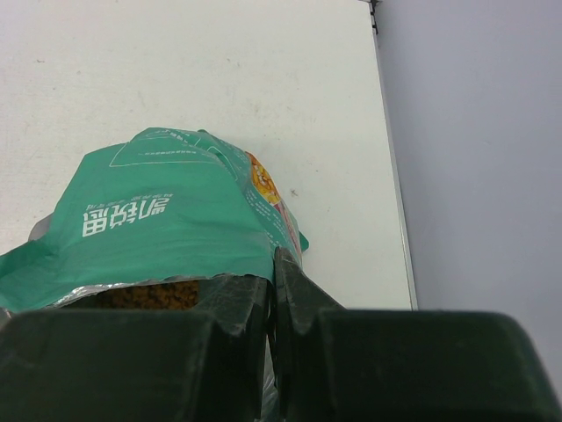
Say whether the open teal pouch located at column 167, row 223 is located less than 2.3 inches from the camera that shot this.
No
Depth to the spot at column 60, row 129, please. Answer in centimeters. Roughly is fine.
45 centimeters
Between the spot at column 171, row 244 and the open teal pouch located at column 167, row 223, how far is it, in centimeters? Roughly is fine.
1 centimeter
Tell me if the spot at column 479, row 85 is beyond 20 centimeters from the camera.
Yes
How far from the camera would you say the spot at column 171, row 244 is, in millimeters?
129 millimeters
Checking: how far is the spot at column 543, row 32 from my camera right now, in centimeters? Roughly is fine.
40 centimeters
